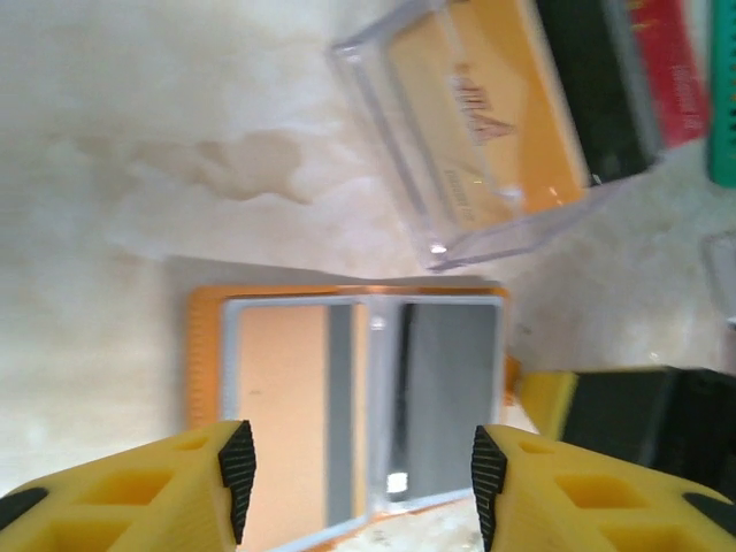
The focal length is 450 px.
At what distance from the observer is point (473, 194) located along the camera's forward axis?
19.9 cm

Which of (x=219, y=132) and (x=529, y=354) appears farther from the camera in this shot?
(x=529, y=354)

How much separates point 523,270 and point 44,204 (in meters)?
0.214

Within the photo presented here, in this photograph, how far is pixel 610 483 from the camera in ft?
0.228

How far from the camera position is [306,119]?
17.8cm

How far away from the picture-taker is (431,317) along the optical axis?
0.652ft

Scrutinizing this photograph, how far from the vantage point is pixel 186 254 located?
0.514 ft

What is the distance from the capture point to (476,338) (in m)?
0.211

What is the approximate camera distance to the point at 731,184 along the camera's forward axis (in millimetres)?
338

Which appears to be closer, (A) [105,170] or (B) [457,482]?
(A) [105,170]

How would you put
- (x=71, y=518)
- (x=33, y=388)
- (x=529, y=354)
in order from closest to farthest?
(x=71, y=518)
(x=33, y=388)
(x=529, y=354)

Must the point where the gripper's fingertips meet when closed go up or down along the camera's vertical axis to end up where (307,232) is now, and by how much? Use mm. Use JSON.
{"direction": "up", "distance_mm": 53}

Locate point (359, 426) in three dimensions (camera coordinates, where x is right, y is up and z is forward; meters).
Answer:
(0.000, -0.059, 0.183)

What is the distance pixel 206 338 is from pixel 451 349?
0.108 metres

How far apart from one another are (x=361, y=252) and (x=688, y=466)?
149 millimetres

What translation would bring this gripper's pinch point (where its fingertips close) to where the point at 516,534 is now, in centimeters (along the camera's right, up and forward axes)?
(2.4, -0.6, -2.3)

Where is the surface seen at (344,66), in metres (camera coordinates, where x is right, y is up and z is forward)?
(-0.007, 0.088, 0.185)

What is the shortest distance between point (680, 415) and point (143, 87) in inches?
8.95

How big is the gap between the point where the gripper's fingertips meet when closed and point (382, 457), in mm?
106

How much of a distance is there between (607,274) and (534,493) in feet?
0.848

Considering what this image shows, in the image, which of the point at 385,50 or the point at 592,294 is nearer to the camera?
the point at 385,50

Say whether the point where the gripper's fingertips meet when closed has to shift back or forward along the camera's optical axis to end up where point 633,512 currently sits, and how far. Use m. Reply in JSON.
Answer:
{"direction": "back", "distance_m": 0.035}

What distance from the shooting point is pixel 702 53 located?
337 millimetres

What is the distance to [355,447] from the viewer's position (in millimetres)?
181

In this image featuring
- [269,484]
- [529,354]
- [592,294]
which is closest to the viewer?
[269,484]

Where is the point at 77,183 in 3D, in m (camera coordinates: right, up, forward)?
(-0.088, 0.030, 0.140)

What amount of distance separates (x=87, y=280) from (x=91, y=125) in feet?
0.159
